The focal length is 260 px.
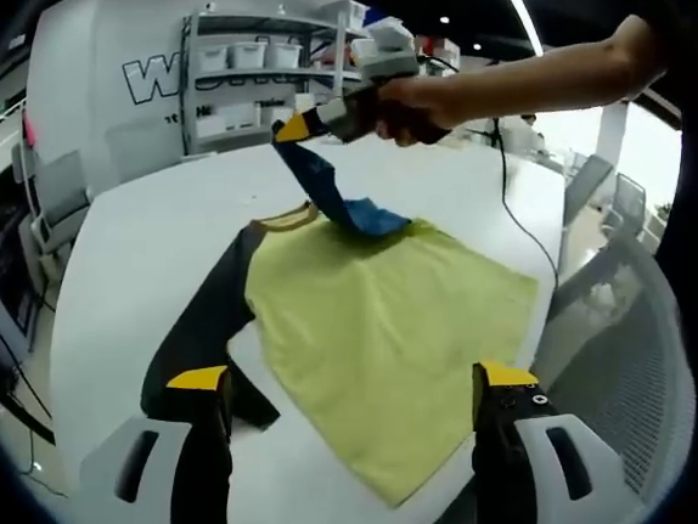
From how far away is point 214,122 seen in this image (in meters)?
1.675

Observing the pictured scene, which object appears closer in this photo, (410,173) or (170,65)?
(410,173)

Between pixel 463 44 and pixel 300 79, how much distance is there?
4.014 metres

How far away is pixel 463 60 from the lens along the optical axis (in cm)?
406.1

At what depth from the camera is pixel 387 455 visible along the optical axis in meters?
0.162

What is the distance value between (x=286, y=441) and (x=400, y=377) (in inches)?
4.69

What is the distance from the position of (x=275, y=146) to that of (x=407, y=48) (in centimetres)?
19.4

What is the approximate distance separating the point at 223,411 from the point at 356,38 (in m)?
3.358

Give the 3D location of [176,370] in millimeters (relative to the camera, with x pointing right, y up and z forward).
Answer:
(-167, -107, 194)

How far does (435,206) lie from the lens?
1.826 ft

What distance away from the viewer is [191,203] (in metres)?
0.517

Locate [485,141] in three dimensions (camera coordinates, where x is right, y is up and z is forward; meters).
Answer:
(1.161, 1.009, 1.791)

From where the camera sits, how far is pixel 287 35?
2054mm

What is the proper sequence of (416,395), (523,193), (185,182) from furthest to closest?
(523,193)
(185,182)
(416,395)

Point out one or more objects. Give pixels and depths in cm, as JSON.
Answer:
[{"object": "shirt", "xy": [384, 325], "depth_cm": 27.4}, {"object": "blue sleeve", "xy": [324, 189], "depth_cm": 32.3}]

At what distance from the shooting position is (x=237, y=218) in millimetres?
460

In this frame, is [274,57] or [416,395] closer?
[416,395]

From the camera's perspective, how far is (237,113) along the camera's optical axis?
190.9cm
